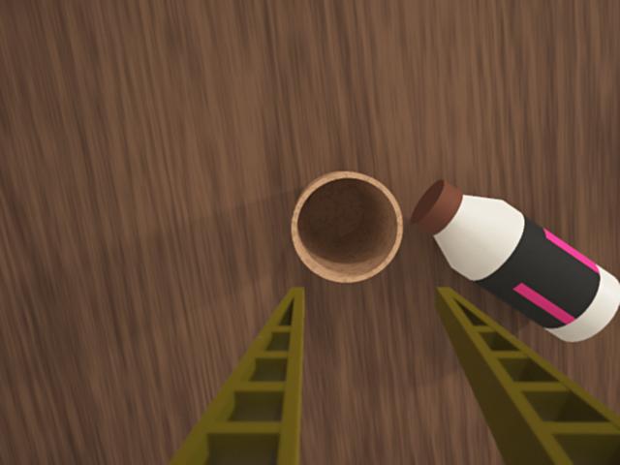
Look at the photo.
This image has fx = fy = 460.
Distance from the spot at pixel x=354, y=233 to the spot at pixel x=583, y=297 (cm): 13.1
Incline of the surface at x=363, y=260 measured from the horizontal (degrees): 88
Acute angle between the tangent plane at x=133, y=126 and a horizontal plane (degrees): 0
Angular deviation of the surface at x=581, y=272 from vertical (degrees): 56
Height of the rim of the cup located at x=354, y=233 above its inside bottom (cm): 7.2
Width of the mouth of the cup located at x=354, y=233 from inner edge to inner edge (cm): 4.7
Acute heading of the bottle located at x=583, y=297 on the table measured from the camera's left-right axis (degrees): 33
